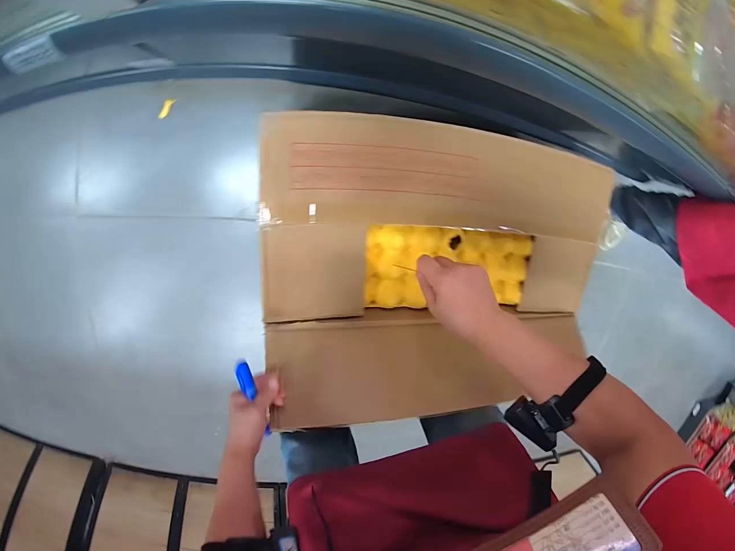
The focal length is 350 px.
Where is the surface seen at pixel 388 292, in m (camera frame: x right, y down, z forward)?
(0.034, 0.028, 0.579)

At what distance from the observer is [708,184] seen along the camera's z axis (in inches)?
17.37

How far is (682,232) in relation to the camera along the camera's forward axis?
1.576 ft

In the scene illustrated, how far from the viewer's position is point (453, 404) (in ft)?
1.604

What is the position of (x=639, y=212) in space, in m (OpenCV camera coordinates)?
(0.642, -0.166, 0.649)

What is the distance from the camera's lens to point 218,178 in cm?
78.6

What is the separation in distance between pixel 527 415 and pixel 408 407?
0.195 m

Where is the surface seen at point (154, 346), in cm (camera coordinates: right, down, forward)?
(-66.3, 20.7, 93.3)

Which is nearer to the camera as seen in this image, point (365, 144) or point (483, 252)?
point (365, 144)

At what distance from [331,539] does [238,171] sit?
0.772 m

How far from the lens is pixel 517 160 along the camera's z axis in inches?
18.69

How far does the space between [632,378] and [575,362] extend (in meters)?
1.678

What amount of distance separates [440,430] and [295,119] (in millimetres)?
543

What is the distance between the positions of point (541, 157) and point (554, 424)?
38.9 centimetres

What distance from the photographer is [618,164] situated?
627mm

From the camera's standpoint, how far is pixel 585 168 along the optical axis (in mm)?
487

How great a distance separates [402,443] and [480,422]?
95.4cm

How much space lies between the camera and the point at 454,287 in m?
0.375

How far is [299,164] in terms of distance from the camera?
1.497 feet
